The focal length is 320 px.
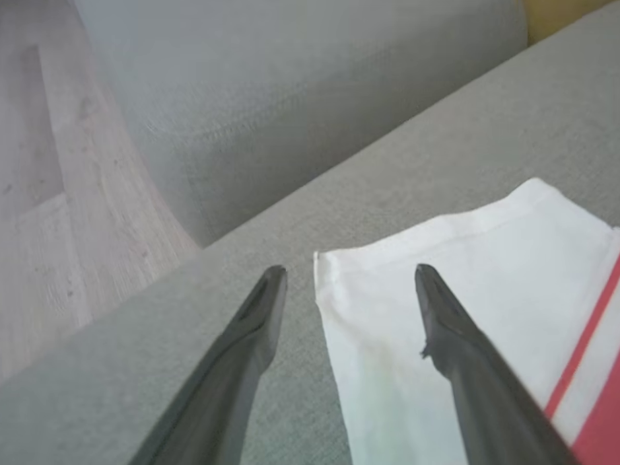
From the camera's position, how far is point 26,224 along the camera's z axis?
0.836 m

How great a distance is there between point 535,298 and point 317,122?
292mm

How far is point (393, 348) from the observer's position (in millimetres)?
136

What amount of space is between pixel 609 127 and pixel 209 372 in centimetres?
26.1

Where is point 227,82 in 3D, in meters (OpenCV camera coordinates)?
(-0.085, -0.157, 0.355)

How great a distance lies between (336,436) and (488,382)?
83 mm

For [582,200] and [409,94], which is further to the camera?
[409,94]

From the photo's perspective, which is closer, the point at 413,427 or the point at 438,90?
the point at 413,427

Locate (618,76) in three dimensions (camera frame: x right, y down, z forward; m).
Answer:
(0.233, -0.120, 0.215)

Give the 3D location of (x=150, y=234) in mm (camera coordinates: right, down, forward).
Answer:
(-342, 6, 737)

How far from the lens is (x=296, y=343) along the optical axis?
150 mm

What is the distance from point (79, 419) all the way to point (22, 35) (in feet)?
7.225

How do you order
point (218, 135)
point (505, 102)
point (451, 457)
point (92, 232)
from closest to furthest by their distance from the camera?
1. point (451, 457)
2. point (505, 102)
3. point (218, 135)
4. point (92, 232)

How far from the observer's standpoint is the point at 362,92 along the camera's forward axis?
37.2cm

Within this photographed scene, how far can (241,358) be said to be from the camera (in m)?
0.073

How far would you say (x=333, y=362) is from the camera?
139 mm

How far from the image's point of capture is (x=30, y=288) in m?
0.716

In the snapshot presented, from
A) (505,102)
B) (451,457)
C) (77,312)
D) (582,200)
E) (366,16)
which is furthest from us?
(77,312)

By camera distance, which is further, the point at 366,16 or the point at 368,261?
the point at 366,16

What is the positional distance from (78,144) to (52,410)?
1.039 m

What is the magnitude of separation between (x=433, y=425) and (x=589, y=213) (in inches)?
5.30

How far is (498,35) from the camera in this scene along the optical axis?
0.425m

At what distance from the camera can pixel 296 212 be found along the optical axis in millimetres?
211
